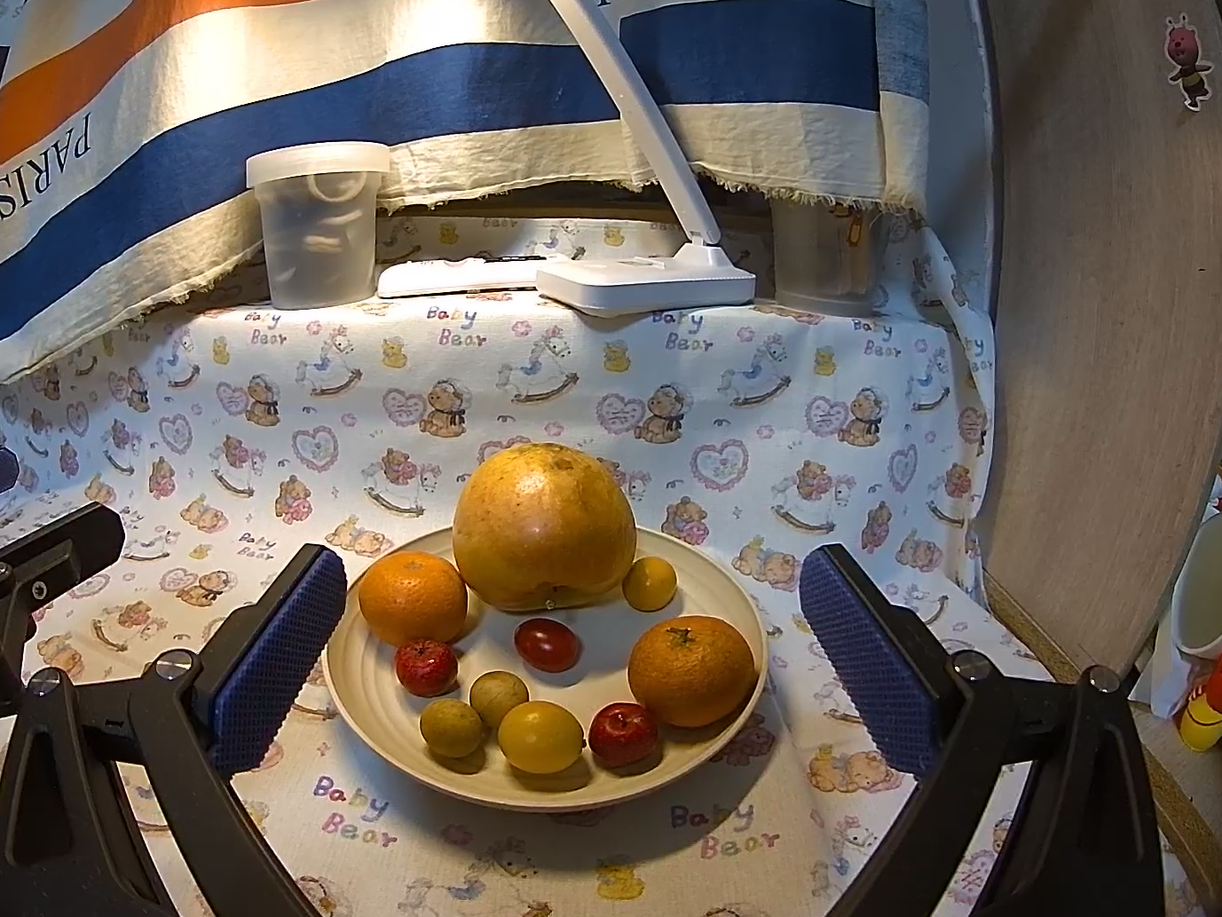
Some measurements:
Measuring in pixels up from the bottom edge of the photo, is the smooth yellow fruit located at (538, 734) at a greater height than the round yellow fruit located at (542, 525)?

No

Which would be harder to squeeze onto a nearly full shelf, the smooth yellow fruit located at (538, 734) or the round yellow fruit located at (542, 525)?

The round yellow fruit

